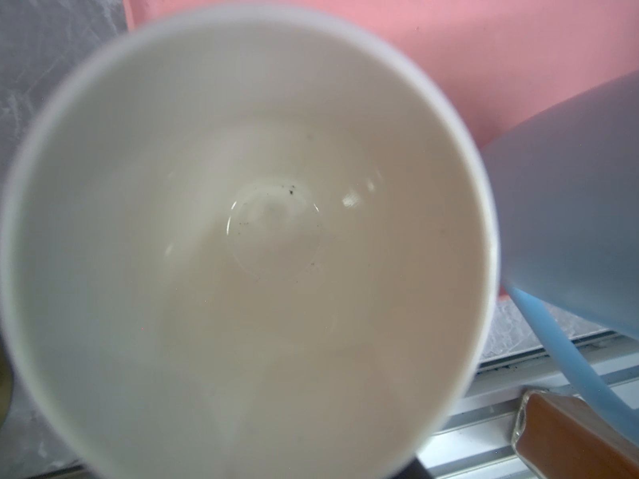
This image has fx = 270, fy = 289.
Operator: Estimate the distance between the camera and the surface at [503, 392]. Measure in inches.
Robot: Approximately 7.3 inches
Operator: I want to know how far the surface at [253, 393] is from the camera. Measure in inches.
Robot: Approximately 2.8 inches
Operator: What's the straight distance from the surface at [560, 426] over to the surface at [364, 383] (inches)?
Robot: Approximately 6.8 inches
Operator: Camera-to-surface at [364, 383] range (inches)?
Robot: Approximately 2.6 inches
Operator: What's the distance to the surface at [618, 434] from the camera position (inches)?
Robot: Approximately 6.1 inches
